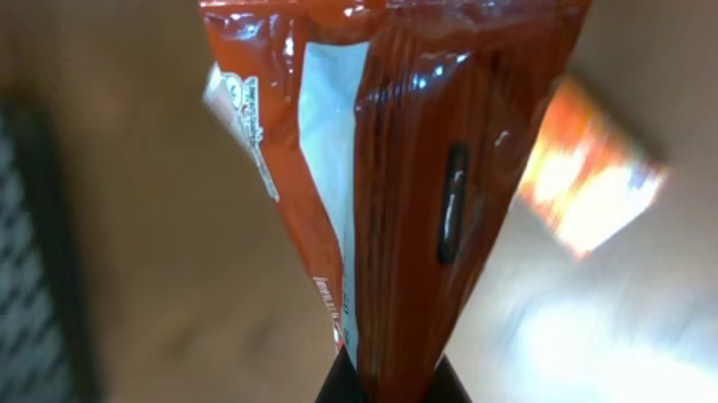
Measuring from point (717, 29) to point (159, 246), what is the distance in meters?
0.44

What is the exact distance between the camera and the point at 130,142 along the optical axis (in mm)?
468

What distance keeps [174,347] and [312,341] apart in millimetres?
162

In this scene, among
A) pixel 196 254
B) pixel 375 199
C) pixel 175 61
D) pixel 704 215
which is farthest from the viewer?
pixel 196 254

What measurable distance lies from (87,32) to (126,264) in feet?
0.70

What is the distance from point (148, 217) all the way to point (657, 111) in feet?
1.35

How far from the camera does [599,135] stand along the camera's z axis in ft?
0.93

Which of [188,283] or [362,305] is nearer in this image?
[362,305]

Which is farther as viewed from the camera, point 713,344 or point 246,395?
point 246,395

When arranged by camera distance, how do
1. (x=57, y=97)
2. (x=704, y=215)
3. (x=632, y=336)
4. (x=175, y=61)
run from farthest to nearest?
(x=57, y=97), (x=175, y=61), (x=632, y=336), (x=704, y=215)

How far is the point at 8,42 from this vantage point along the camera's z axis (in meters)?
0.52

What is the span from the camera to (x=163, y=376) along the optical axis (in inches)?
20.33

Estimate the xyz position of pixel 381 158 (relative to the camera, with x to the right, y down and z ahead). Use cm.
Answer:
(0.3, -0.6, 6.7)

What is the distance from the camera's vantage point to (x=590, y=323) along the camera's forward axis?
1.013 ft

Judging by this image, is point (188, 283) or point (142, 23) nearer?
point (142, 23)

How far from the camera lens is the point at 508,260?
0.33 meters

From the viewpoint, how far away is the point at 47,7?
1.591 feet

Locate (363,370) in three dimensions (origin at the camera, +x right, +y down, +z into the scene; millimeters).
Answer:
(1, 23, 71)

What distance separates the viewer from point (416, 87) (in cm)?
6.6

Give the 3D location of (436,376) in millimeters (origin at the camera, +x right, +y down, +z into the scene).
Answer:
(11, 25, 76)

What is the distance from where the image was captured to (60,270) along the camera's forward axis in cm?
50.0

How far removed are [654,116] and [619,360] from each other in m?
0.14
